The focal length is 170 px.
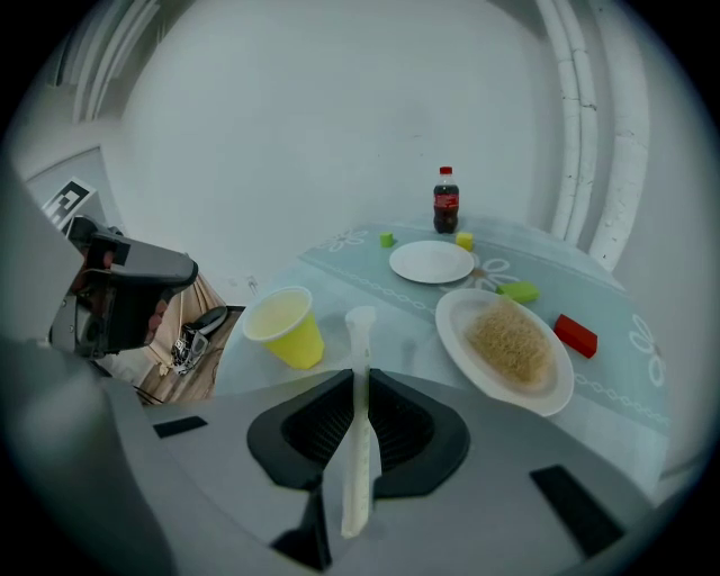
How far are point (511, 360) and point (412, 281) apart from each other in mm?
179

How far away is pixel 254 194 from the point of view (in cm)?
76.0

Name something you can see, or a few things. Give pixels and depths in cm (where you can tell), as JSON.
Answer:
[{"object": "white straw", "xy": [359, 416], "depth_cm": 10.0}, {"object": "white plate", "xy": [432, 261], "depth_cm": 30.0}, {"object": "cola bottle", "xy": [447, 200], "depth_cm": 34.3}, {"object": "yellow cup", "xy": [282, 326]}]

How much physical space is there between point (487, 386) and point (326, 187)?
832mm

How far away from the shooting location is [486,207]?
58.7 centimetres

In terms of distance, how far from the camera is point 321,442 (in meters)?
0.067

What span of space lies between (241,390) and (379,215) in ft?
2.476

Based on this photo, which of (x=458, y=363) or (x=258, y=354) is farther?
(x=258, y=354)

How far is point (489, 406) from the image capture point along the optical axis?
109mm

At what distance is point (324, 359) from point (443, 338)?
0.438ft

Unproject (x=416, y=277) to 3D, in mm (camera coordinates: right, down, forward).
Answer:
(90, -18, 268)

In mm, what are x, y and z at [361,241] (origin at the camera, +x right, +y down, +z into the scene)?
(1, -127, 451)

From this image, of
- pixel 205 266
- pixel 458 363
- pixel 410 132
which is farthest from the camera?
pixel 205 266

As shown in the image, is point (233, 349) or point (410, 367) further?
point (233, 349)

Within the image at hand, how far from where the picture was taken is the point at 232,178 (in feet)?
2.335

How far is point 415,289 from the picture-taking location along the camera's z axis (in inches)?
10.00

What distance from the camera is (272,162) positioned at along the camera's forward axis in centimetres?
64.9

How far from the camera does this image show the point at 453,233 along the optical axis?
0.391 metres
